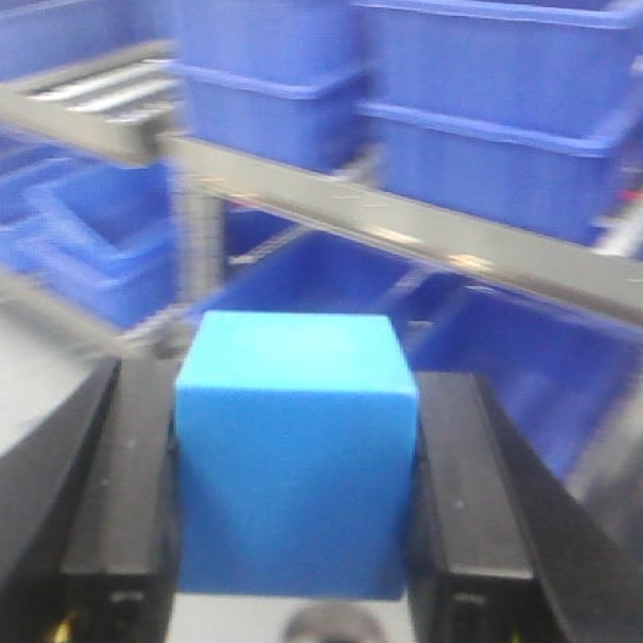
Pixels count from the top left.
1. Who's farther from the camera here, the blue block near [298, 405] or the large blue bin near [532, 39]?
Looks like the large blue bin.
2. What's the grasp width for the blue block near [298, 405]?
That'd be about 3.2 cm.
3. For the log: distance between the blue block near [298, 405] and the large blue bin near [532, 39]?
approx 92.4 cm
